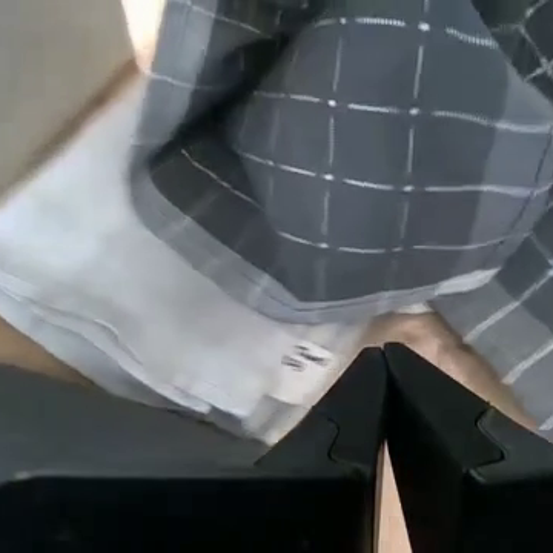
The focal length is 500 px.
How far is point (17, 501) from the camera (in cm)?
3.4
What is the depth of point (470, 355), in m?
0.284
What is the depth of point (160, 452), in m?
0.207
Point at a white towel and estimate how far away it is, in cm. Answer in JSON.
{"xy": [60, 260], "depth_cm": 25.4}
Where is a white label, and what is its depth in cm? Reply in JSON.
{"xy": [306, 361], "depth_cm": 24.4}
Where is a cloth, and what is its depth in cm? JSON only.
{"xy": [403, 152], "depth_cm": 20.3}
